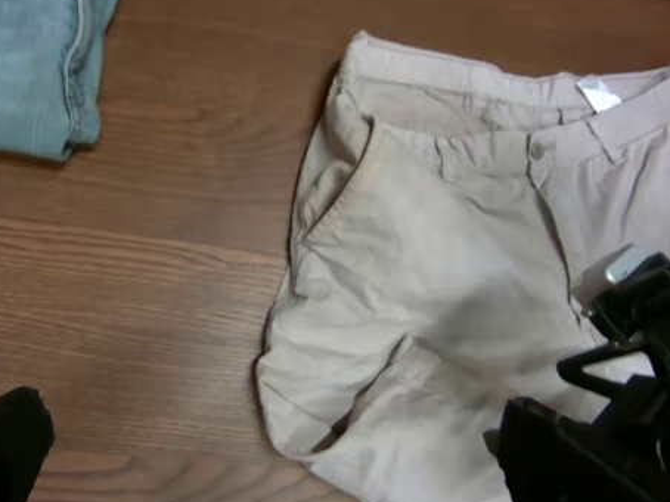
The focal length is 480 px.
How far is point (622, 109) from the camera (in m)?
0.489
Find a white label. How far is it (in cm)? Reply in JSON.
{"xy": [602, 98], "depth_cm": 49.4}
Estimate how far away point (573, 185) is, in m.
0.449
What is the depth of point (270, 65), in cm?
45.0
